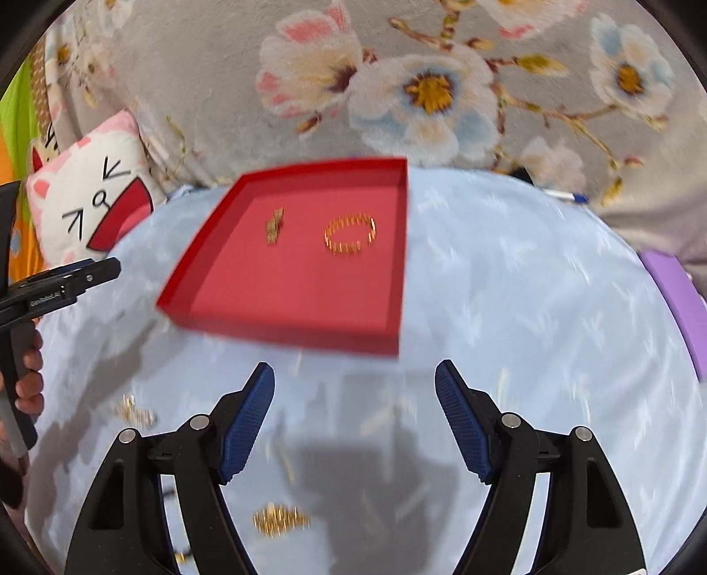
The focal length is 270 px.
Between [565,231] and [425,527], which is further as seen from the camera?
[565,231]

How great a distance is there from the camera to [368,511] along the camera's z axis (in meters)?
0.142

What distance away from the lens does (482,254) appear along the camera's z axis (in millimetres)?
274

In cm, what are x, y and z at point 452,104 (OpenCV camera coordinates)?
(13.4, -26.7, 29.2)

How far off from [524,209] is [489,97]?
0.163 meters

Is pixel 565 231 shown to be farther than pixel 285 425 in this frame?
Yes

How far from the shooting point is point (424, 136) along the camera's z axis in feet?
1.157

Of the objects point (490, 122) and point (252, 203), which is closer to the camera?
point (490, 122)

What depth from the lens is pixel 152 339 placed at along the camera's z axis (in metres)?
0.256

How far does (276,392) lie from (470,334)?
172mm

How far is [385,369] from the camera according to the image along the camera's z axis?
0.214 meters

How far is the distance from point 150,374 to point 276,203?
28.5 cm

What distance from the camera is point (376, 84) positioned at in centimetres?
29.3

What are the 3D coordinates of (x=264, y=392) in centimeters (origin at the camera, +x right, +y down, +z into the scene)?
(-3.6, 3.7, 9.9)

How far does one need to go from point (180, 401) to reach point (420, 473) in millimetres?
214

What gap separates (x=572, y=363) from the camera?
0.189 m

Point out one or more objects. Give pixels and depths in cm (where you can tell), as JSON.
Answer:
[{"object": "gold watch", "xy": [275, 226], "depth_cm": 32.9}, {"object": "floral grey blanket", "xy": [442, 89], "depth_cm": 27.4}, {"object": "red tray", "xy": [212, 226], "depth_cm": 30.9}, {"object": "white cat-face cushion", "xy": [93, 195]}, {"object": "gold bangle", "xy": [350, 233]}]

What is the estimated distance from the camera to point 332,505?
0.146m
